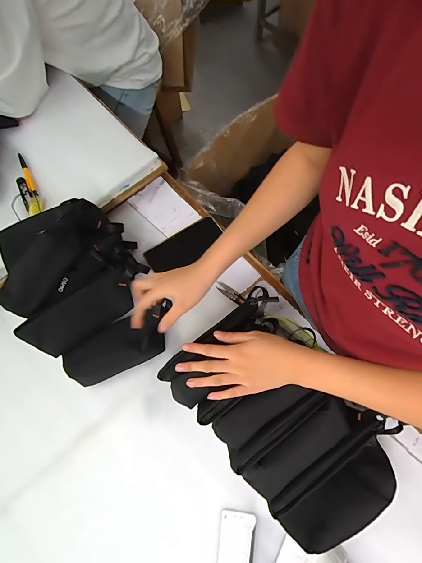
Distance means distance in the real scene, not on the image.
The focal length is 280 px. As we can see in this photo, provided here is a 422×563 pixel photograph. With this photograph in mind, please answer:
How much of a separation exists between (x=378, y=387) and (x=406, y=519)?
0.913ft

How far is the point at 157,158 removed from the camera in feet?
1.922

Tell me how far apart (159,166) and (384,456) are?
656 millimetres

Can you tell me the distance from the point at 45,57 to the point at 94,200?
0.390m

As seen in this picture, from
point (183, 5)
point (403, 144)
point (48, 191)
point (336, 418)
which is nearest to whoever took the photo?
point (403, 144)

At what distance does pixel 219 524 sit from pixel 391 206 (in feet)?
1.655

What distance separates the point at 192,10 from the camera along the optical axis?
962mm

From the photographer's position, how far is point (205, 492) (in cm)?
44.9

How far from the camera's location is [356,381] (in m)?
0.326

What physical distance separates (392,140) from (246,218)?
217 millimetres

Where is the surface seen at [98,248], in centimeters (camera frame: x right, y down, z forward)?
(-19.7, -5.8, 48.3)

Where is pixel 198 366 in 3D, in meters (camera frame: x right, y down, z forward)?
(-0.019, 0.125, 0.410)

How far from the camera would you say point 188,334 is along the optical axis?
518 mm

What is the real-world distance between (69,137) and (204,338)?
0.535 meters

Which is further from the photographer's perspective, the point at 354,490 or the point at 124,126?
the point at 124,126

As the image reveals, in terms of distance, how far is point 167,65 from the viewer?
102.6cm

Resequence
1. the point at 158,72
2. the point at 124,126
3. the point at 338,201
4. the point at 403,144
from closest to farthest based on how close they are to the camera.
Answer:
the point at 403,144 < the point at 338,201 < the point at 124,126 < the point at 158,72

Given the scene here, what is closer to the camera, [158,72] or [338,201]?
[338,201]

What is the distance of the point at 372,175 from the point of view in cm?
20.0

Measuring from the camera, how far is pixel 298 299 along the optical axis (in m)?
0.499

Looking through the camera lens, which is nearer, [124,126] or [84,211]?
[84,211]

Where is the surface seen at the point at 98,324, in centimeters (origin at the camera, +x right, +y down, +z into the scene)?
(-20.1, 7.6, 49.5)

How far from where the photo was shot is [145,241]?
1.907ft
